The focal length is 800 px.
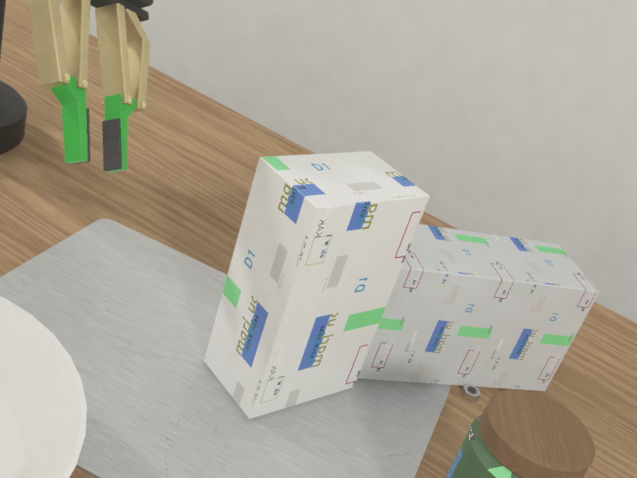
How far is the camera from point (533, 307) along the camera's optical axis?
0.590m

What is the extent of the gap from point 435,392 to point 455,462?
0.177 meters

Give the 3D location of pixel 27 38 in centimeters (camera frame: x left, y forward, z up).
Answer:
(35.8, 98.5, 24.7)

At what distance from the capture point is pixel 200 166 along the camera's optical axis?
81.9cm

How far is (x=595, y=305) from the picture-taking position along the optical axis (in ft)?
2.637

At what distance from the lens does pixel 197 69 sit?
45.08 inches

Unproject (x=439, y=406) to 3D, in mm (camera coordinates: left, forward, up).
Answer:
(-89, 589, -123)

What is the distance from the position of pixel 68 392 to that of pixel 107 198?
30.1 centimetres

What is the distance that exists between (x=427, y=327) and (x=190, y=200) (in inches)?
11.19

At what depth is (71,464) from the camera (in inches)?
15.49

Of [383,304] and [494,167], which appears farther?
[494,167]

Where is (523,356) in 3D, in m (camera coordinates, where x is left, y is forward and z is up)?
(-0.158, 0.616, -0.090)

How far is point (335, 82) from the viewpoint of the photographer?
1.036 m

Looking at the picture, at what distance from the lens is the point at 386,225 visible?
1.615 feet

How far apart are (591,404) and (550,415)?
0.262 m

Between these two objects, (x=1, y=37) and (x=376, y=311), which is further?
(x=1, y=37)

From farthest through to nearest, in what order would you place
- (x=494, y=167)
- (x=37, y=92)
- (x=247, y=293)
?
(x=494, y=167) > (x=37, y=92) > (x=247, y=293)

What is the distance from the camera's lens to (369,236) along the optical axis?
488mm

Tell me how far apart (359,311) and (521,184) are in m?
0.483

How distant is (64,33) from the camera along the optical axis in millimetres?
490

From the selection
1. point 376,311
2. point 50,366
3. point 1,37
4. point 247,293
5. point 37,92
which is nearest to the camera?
point 50,366

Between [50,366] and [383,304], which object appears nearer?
[50,366]

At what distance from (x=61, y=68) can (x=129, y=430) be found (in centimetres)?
21.9
